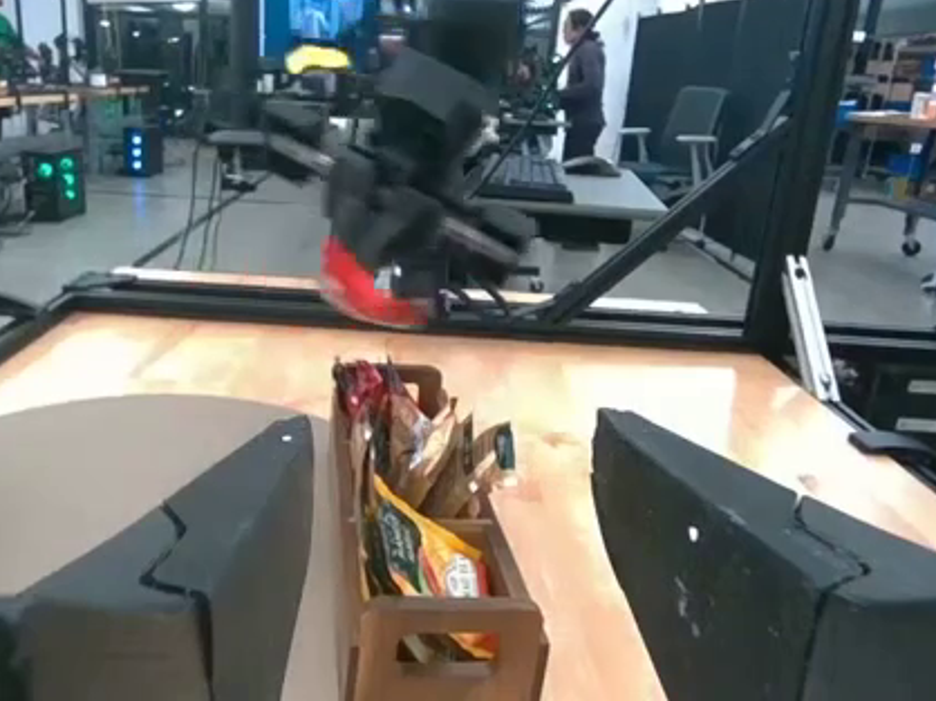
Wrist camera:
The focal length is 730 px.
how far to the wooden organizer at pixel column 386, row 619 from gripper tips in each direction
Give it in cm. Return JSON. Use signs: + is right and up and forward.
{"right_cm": -0.8, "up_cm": -14.4, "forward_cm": 11.5}
